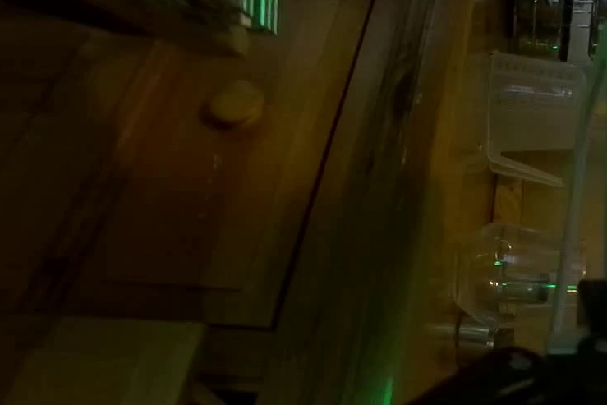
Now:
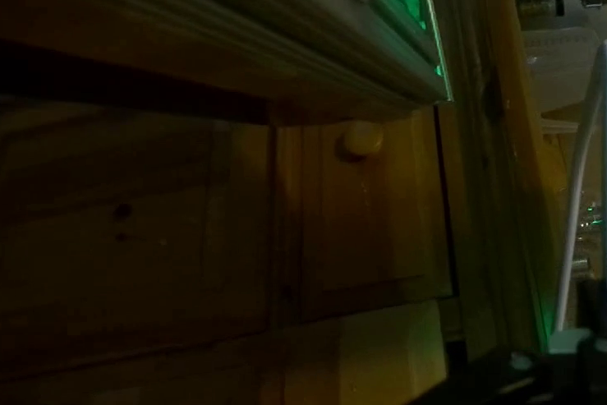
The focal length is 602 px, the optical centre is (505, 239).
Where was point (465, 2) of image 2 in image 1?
out of view
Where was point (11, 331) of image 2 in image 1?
out of view
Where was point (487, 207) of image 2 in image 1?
[353, 223]
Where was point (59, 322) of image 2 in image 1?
out of view
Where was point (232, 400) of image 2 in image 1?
out of view
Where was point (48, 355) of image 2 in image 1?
out of view
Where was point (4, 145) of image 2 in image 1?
out of view
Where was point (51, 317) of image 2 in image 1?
out of view
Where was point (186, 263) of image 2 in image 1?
out of view
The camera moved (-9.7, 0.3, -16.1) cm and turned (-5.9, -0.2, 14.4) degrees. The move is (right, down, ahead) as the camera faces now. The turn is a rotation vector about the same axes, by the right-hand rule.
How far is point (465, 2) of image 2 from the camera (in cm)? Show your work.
Same point in image 1: out of view, so can't triangulate
Estimated depth: about 69.8 cm
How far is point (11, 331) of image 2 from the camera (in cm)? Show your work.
Same point in image 1: out of view, so can't triangulate
Estimated depth: about 64.9 cm
